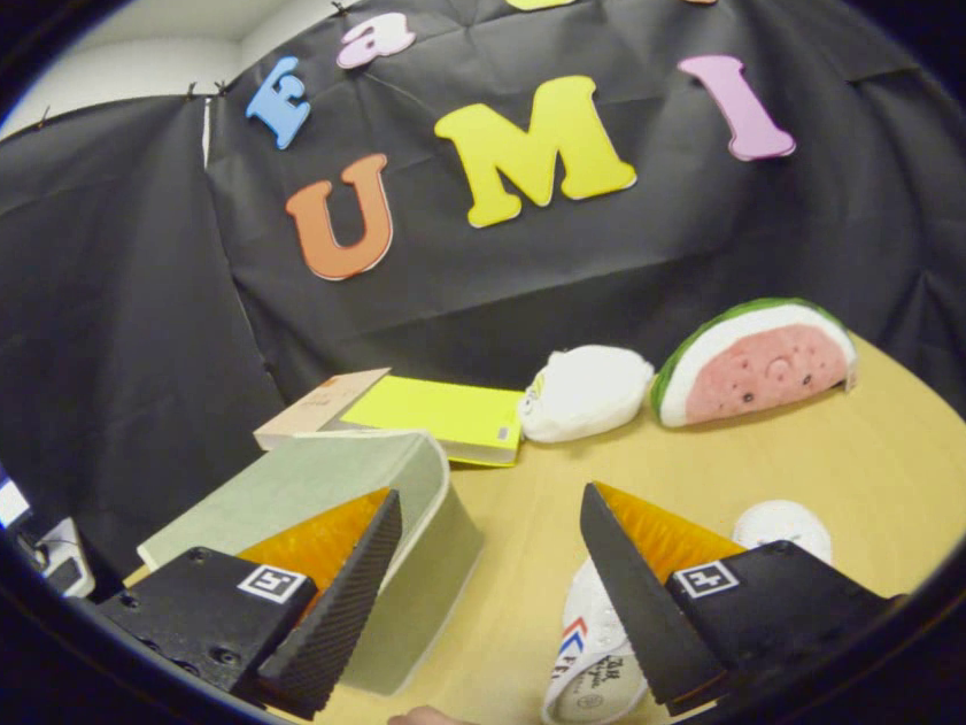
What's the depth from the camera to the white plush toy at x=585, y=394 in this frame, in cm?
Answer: Roughly 44.4 cm
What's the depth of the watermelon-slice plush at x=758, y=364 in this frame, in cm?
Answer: Roughly 35.4 cm
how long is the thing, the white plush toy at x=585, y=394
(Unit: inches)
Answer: Roughly 7.3 in
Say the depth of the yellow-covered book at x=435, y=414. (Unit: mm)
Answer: Roughly 511 mm
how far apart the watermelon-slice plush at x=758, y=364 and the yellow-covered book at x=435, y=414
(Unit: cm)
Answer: Roughly 43.4 cm
